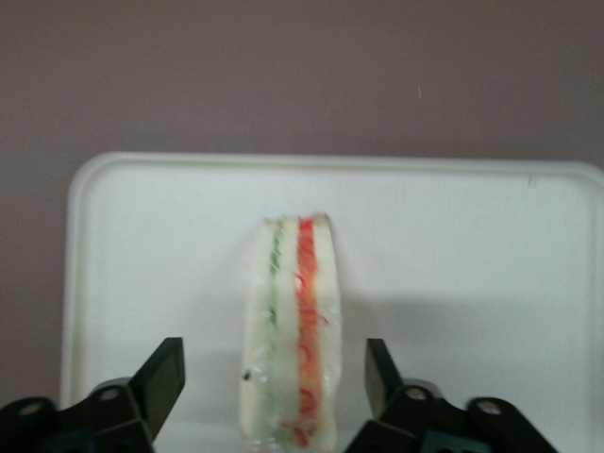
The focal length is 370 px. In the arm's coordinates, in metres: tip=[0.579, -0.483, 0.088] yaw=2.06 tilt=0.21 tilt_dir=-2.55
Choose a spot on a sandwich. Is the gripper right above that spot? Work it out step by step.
Sandwich: at (293, 330)
Going straight down, the gripper lands at: (284, 326)
Offset right in the picture ~ 0.004 m
Offset up in the picture ~ -0.002 m
Picture right, in the arm's axes = (cos(yaw), sin(yaw)) = (cos(2.06), sin(2.06)) = (-0.470, 0.883)
Picture up, in the arm's axes = (-sin(yaw), cos(yaw)) = (-0.883, -0.470)
Move = offset right * picture right + offset up * picture up = 0.004 * (-0.470, 0.883) + (-0.002) * (-0.883, -0.470) = (0.000, 0.004) m
Goal = tip + move = (0.579, -0.483) + (0.000, 0.004) = (0.579, -0.479) m
Distance to move = sqrt(0.000**2 + 0.004**2) = 0.004 m
Lined up (within 0.02 m)? 0.004 < 0.02, so yes
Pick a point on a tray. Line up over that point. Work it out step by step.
Tray: at (453, 263)
Going straight down, the gripper lands at: (284, 326)
Offset right in the picture ~ 0.115 m
Offset up in the picture ~ 0.033 m
Picture right, in the arm's axes = (cos(yaw), sin(yaw)) = (cos(2.06), sin(2.06)) = (-0.470, 0.883)
Picture up, in the arm's axes = (-sin(yaw), cos(yaw)) = (-0.883, -0.470)
Move = offset right * picture right + offset up * picture up = 0.115 * (-0.470, 0.883) + 0.033 * (-0.883, -0.470) = (-0.083, 0.086) m
Goal = tip + move = (0.579, -0.483) + (-0.083, 0.086) = (0.496, -0.397) m
Distance to move = sqrt((-0.083)**2 + 0.086**2) = 0.120 m
Already lined up (within 0.02 m)? 0.120 >= 0.02, so no
